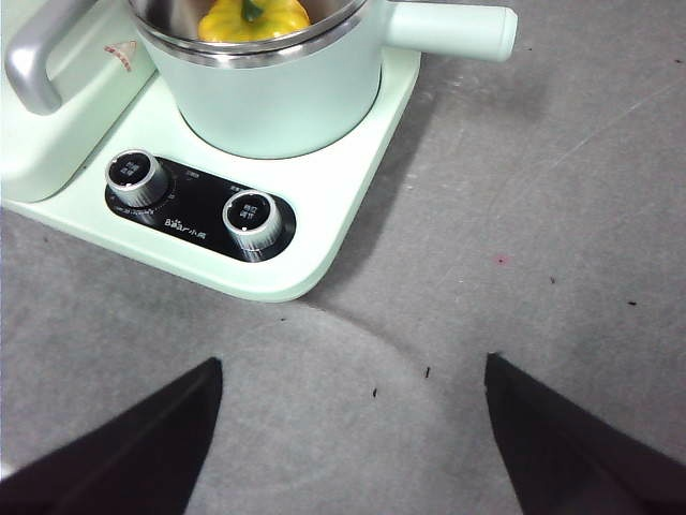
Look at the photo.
need to line up on the pumpkin at 252,17, how much each way
[centimetres] A rough figure will do.
7 cm to the left, 10 cm up

distance camera the pumpkin at 252,17
[centimetres] A rough figure will do.
32 cm

